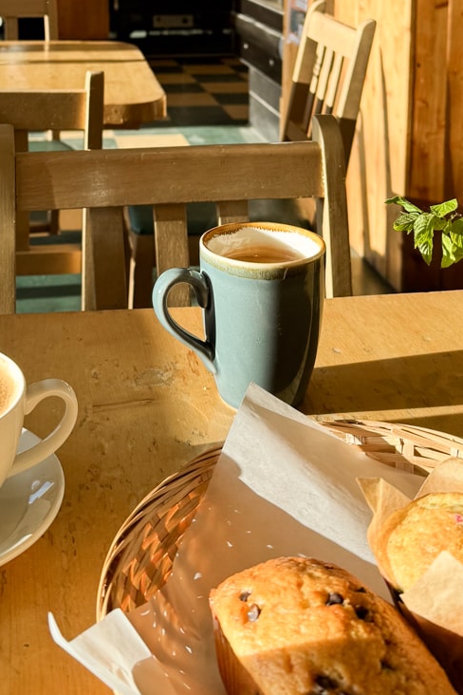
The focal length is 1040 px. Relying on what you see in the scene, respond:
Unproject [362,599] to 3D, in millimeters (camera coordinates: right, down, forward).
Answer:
(68, 129, 548)

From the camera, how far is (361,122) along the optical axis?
3685 mm

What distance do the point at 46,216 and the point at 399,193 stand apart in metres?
1.43

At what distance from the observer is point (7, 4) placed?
11.5 feet

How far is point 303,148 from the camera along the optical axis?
132cm

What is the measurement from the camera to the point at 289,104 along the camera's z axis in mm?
2638

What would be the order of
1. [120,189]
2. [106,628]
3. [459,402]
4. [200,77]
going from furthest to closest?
[200,77]
[120,189]
[459,402]
[106,628]

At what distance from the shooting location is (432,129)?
3.12 m

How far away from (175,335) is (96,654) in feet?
1.34

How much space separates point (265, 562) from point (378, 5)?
9.86 ft

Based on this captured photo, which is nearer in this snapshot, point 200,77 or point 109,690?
point 109,690

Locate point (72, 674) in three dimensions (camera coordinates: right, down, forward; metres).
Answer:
(-0.09, 0.18, 0.60)

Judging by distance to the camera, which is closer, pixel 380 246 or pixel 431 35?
pixel 431 35

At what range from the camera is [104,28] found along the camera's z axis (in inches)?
326

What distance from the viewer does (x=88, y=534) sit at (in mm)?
731

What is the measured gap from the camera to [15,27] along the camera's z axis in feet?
12.2

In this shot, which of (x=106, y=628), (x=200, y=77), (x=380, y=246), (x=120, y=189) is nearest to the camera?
(x=106, y=628)

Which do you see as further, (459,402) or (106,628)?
(459,402)

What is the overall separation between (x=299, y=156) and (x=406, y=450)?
2.15 ft

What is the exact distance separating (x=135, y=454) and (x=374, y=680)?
1.21 ft

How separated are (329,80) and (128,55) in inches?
40.6

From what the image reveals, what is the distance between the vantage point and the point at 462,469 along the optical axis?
66 cm

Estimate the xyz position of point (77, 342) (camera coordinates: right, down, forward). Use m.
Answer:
(-0.15, -0.01, 1.04)
